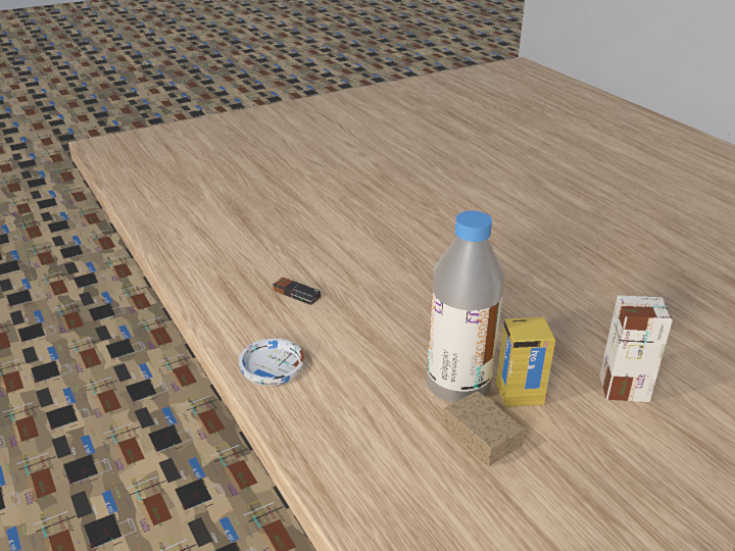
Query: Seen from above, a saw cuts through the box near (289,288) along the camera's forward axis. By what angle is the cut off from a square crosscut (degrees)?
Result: 32°
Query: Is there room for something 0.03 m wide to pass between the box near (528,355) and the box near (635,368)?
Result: Yep
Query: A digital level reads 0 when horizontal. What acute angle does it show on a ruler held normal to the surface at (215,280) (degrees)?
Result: 90°
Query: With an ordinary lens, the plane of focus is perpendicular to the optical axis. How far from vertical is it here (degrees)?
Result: 33°
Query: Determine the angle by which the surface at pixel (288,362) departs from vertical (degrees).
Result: 90°
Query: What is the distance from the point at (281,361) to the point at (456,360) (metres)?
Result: 0.18 m
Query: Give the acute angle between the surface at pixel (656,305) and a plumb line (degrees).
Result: 90°
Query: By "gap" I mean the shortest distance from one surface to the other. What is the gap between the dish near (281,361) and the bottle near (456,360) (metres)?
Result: 0.12 m
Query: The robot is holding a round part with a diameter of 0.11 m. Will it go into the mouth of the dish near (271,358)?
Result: Nope
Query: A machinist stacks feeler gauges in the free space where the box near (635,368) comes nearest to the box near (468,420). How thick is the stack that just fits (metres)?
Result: 0.11 m
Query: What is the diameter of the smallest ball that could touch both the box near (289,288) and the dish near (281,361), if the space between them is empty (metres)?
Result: 0.08 m
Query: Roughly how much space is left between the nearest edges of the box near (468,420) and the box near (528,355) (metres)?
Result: 0.02 m
